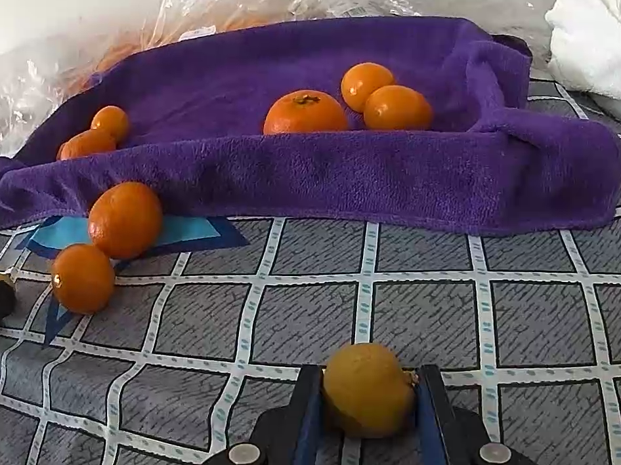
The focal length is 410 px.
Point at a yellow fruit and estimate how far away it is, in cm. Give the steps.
Position in the image: (369, 395)
Edge pixels: (368, 343), (368, 437)
Apparent span = 437 - 343 = 94 px
Physical span ≈ 2.6 cm
Distance = focal length · physical span / apparent span = 410 · 2.6 / 94 = 11.3 cm
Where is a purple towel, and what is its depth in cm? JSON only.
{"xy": [497, 167], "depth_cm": 15.1}
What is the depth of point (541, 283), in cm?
14.3
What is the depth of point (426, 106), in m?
0.194
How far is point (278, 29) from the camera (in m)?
0.297
